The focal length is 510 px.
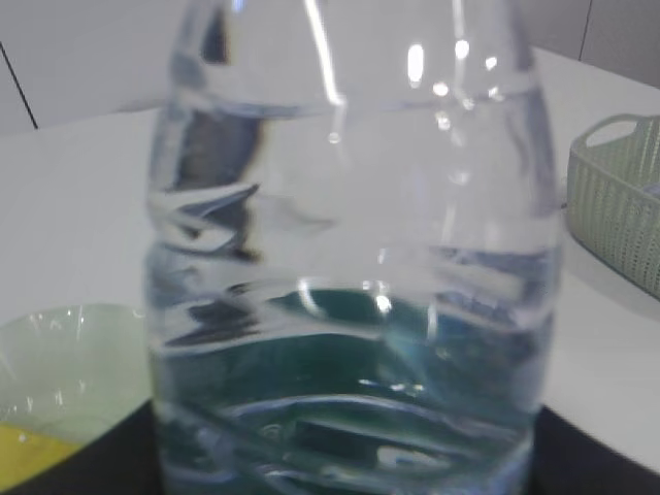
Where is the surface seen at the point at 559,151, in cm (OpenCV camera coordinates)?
(29.5, -10.2, 65.9)

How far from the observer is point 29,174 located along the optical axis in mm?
713

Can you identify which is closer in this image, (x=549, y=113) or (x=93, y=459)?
(x=93, y=459)

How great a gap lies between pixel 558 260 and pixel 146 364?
375mm

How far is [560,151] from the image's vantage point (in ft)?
2.161

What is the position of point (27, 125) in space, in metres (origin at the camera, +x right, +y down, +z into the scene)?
(-0.498, -0.172, 0.841)

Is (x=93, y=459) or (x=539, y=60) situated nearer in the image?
(x=93, y=459)

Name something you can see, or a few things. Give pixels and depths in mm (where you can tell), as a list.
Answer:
- bottle (352, 257)
- plate (71, 357): 395 mm

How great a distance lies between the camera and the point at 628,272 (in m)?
0.448

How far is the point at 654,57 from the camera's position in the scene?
4.528ft

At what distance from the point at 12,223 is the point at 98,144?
0.688ft

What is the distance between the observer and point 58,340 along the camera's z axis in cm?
39.5

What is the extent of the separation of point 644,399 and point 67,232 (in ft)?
1.903

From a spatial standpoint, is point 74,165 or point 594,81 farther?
point 594,81

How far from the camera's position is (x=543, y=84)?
84.7 centimetres

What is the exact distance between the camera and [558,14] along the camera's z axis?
116.8 cm

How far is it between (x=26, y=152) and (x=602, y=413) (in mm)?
815

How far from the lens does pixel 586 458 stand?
0.225ft
